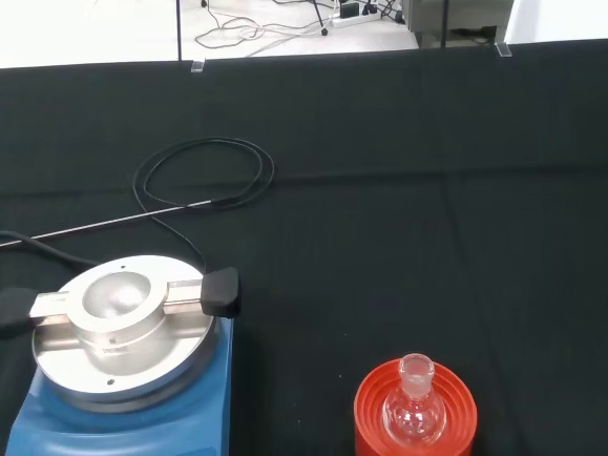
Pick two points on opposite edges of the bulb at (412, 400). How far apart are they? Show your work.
True size ≈ 4.4 cm
Edges: (385, 400), (442, 400)
Size in the image = 442 − 385 = 57 px
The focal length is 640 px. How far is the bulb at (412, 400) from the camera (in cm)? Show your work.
Distance = focal length × true size / size in the image = 640 × 4.4 / 57 = 49.4 cm
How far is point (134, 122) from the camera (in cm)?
90.3
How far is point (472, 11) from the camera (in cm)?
247.9
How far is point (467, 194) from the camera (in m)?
0.777
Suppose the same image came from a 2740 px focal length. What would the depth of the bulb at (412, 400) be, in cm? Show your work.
Distance = focal length × true size / size in the image = 2740 × 4.4 / 57 = 211.5 cm
